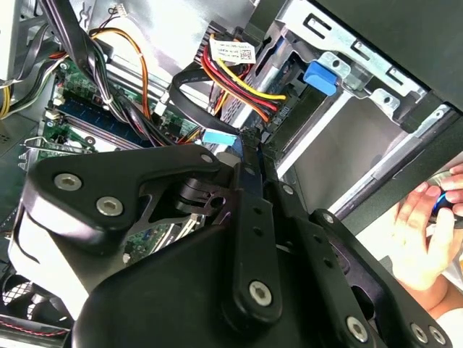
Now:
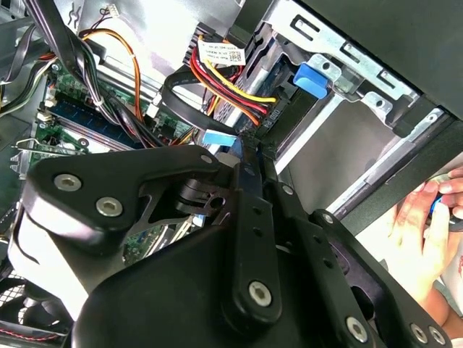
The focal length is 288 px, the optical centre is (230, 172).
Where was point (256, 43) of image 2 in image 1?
[264, 42]
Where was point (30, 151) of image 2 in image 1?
[37, 149]
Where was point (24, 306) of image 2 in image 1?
[32, 302]
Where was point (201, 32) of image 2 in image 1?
[213, 31]
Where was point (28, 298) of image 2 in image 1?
[36, 294]
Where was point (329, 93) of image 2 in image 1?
[338, 90]
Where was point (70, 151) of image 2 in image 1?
[77, 149]
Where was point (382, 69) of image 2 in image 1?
[391, 66]
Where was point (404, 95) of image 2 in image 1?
[412, 91]
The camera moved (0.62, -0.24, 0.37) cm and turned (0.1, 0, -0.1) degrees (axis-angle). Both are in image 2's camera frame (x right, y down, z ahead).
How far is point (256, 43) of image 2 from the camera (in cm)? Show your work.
Match in image 1: (264, 42)
Lens distortion: small
Corrected for the turn = (264, 42) rotated by (-0.1, 0, 0.1) degrees = (264, 43)
Shift in x = 264 - 256 = 8 px, too small to triangulate
Depth ≈ 20.2 cm
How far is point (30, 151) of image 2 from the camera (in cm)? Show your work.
Match in image 1: (37, 149)
Lens distortion: small
Corrected for the turn = (37, 149) rotated by (-0.1, 0, 0.1) degrees = (37, 149)
Shift in x = 37 - 30 = 7 px, too small to triangulate
Depth ≈ 30.2 cm
